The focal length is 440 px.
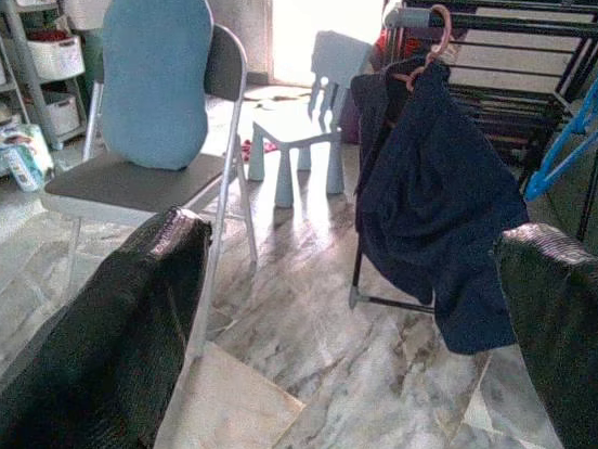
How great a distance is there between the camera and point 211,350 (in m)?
1.08

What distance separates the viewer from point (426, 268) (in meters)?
0.64

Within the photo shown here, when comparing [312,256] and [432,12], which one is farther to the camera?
[312,256]

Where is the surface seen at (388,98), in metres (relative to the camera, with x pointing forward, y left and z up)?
(0.647, -0.134, 0.188)

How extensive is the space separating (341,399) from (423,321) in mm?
338

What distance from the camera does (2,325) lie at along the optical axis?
1.15 m

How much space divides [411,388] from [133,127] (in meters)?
0.89

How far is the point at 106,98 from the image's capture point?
1.05 metres

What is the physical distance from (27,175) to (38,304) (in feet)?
2.23

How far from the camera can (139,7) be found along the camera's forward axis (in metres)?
0.98

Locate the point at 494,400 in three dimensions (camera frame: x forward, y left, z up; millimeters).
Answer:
(981, -441, -397)

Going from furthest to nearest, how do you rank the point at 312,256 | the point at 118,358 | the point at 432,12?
the point at 312,256
the point at 432,12
the point at 118,358

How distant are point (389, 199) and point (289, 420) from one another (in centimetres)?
56.2

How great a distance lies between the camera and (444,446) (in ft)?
2.94

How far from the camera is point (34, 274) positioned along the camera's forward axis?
1.31 meters

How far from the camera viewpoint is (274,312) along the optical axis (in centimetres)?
119.6

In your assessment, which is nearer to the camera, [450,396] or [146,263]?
[146,263]
